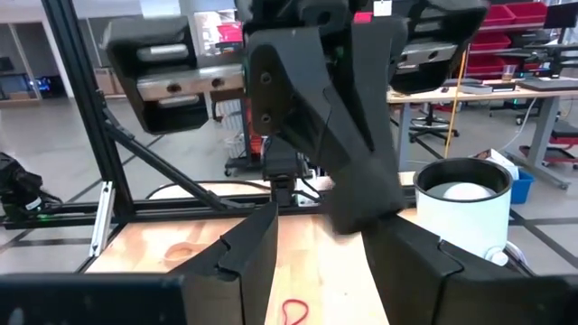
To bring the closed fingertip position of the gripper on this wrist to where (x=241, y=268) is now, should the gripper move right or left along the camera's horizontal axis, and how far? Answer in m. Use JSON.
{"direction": "left", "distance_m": 0.021}

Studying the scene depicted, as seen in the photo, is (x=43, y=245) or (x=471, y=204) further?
(x=43, y=245)

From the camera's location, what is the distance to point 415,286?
0.225 ft

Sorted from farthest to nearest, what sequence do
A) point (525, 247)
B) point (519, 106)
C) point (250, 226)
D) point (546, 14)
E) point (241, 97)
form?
1. point (519, 106)
2. point (546, 14)
3. point (525, 247)
4. point (241, 97)
5. point (250, 226)

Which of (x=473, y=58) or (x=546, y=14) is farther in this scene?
(x=473, y=58)

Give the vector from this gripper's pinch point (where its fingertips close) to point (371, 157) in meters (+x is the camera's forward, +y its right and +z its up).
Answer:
(-0.002, 0.019, 0.021)

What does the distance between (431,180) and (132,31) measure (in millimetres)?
397

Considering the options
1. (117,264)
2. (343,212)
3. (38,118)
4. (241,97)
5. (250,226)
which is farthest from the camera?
(38,118)

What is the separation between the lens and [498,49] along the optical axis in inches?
158.67

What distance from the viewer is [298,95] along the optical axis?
0.384 feet

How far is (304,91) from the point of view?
11.6 centimetres

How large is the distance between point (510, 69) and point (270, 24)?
299.7 centimetres

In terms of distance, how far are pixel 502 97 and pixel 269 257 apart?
8.182 ft

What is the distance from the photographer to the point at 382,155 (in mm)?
108

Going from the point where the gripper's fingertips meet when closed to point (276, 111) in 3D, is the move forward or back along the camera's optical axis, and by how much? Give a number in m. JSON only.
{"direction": "forward", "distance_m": 0.033}

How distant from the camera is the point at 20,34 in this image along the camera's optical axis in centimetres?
470.4

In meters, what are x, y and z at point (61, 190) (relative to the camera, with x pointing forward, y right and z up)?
(2.716, -2.153, -0.251)

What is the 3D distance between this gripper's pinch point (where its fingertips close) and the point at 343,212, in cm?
1.0

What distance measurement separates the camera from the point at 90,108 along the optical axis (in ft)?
1.826

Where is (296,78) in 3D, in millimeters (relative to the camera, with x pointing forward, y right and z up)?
(117, 2, 34)

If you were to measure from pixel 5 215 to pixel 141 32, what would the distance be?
0.835m

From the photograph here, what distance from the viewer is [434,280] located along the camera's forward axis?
61mm

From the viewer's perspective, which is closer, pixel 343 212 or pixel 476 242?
pixel 343 212

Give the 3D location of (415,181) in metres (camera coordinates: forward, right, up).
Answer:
(0.380, 0.163, -0.022)

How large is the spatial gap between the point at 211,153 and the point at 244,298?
11.469ft

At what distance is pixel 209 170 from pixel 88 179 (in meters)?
1.193

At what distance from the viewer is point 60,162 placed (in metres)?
3.373
